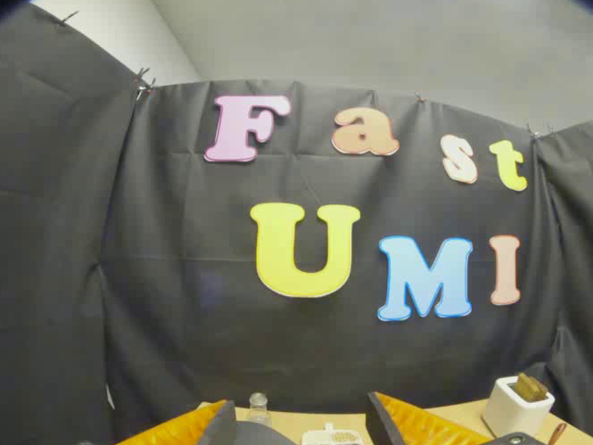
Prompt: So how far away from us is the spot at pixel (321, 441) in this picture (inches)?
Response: around 22.2 inches

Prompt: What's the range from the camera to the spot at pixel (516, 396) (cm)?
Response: around 45.4 centimeters

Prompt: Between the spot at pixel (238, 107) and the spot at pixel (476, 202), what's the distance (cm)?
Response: around 103.0 centimeters

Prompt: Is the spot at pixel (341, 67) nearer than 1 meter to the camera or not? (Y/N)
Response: N

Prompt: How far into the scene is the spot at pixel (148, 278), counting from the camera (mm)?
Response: around 848 millimeters

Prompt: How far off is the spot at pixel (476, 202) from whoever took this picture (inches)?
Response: around 38.2 inches

